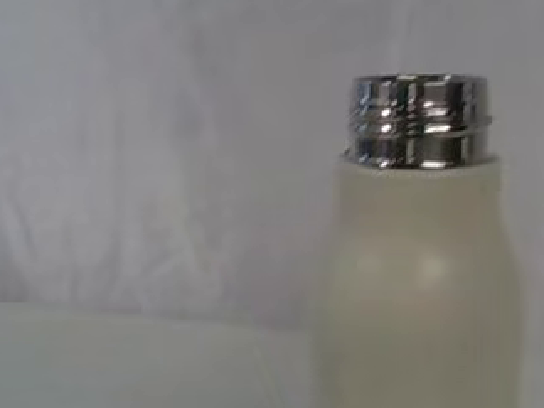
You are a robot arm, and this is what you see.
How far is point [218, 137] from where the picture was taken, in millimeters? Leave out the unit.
634
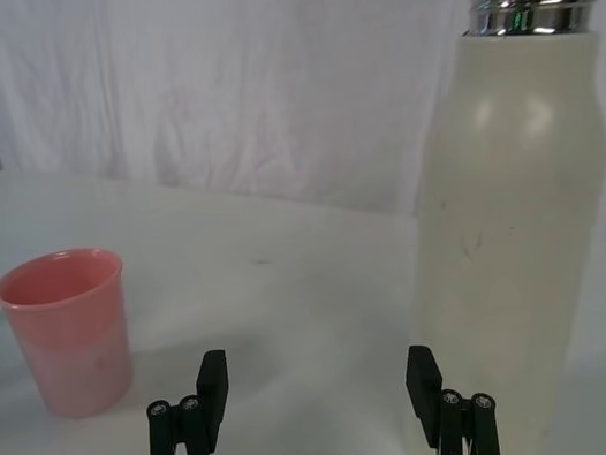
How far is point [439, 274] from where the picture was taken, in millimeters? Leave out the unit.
183
